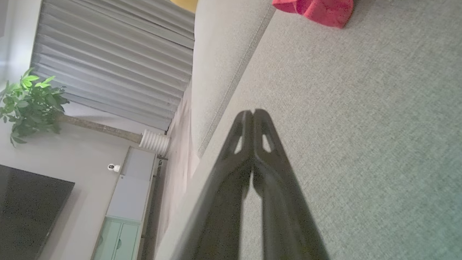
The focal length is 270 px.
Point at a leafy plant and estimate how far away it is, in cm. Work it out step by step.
Location: (29, 108)
Edges: (5, 122), (63, 90)
Size in pixels = sqrt((63 - 5)^2 + (122 - 90)^2) = 66 px
Actual size ≈ 77.0 cm
Distance = focal length * actual size / size in pixels = 270 * 77.0 / 66 = 315.0 cm
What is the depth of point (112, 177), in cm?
308.4
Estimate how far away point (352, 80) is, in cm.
19.2
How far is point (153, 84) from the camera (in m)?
4.117
